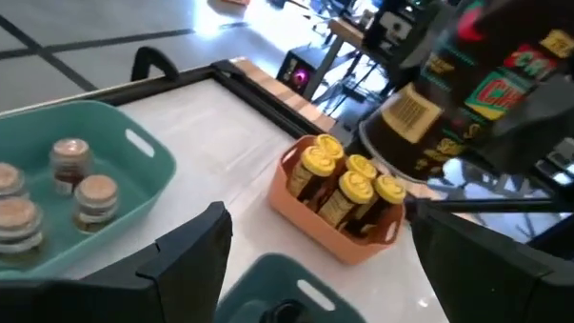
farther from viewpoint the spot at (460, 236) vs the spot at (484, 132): spot at (484, 132)
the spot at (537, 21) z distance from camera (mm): 120
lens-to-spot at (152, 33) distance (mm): 2440
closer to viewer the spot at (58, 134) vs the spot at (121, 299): spot at (121, 299)
